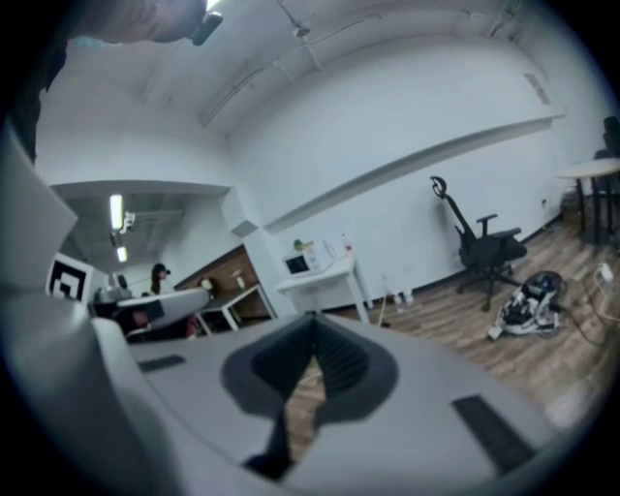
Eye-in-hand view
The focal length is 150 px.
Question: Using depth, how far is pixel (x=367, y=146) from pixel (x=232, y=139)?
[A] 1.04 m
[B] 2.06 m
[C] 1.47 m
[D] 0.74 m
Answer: B

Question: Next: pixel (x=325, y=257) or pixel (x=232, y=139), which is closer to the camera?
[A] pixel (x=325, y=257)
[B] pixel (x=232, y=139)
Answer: A

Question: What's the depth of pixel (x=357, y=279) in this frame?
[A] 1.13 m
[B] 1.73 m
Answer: B

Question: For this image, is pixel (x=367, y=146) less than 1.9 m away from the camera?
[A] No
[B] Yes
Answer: B

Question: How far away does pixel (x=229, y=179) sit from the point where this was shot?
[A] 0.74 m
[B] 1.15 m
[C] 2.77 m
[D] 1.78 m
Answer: D

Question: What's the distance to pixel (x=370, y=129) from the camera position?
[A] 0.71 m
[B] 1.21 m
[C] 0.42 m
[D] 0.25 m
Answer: B

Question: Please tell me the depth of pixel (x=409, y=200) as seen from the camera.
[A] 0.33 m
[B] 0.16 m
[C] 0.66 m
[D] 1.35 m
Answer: D

